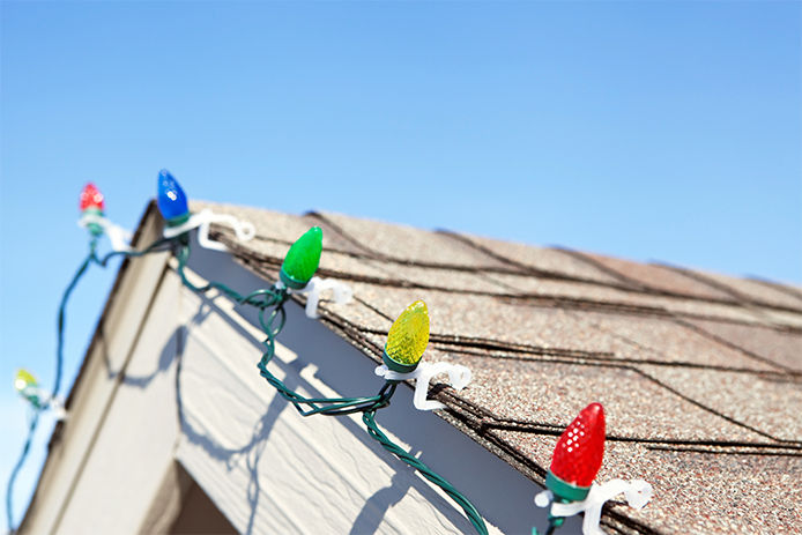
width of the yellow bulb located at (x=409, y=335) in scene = 2.7 cm.
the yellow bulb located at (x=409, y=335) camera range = 69.1 cm.
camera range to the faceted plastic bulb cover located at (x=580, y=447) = 59.8 cm.
